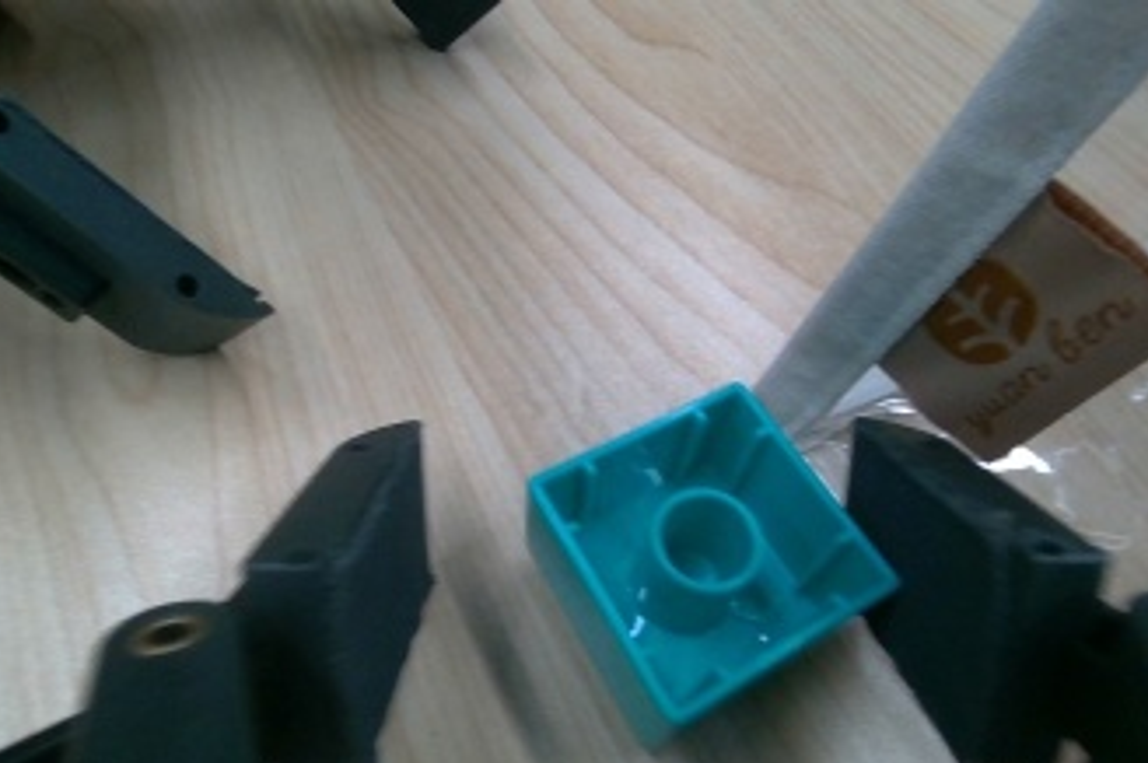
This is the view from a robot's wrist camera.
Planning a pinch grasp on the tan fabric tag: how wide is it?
0.7 in
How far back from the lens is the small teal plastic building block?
3.3 in
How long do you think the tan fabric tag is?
1.0 in
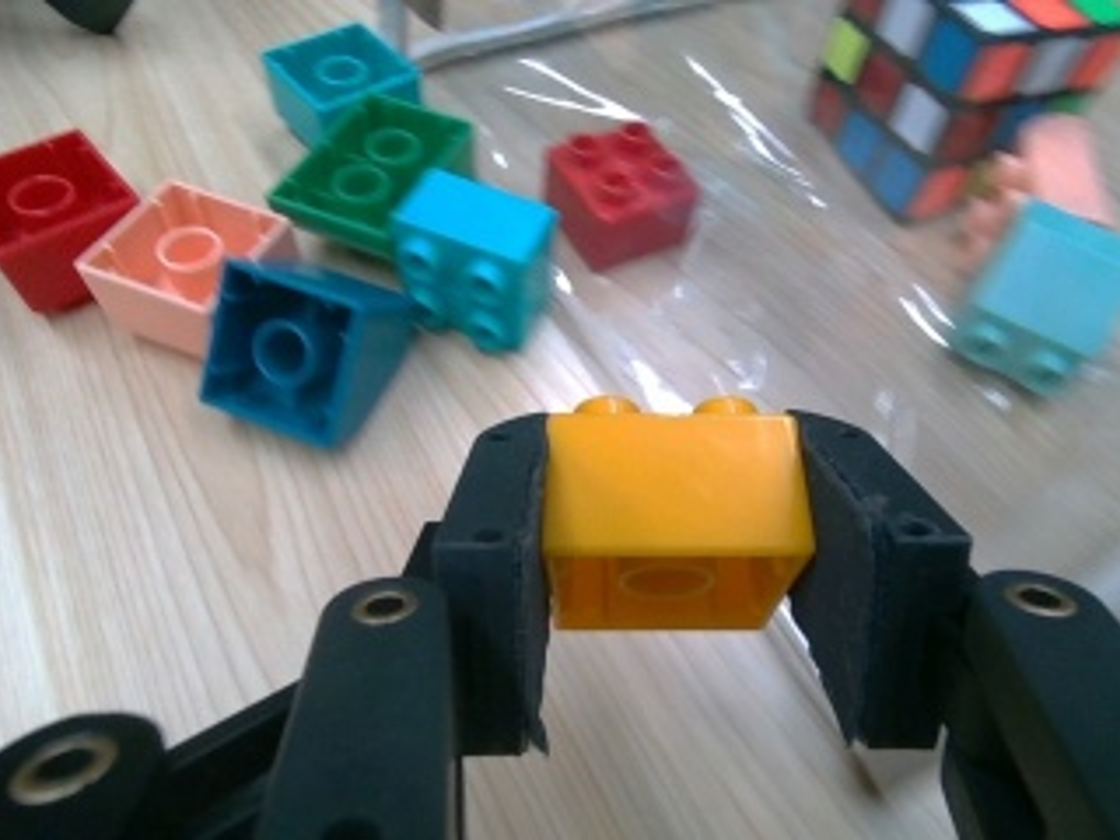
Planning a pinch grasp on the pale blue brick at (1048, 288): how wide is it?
1.3 in
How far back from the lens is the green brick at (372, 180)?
7.4 in
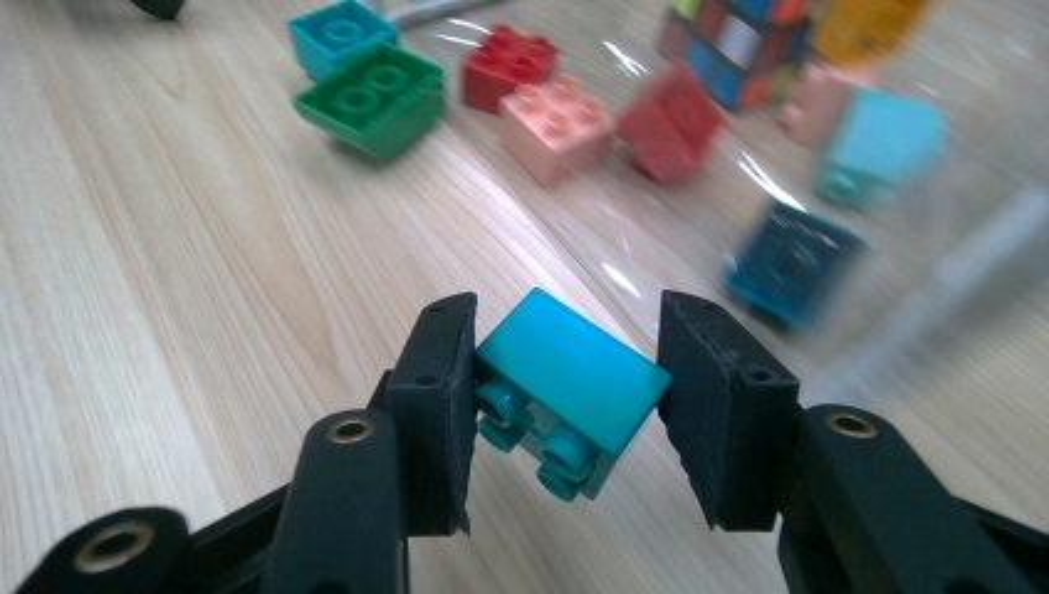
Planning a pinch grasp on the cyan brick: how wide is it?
1.1 in
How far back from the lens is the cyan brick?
3.6 in
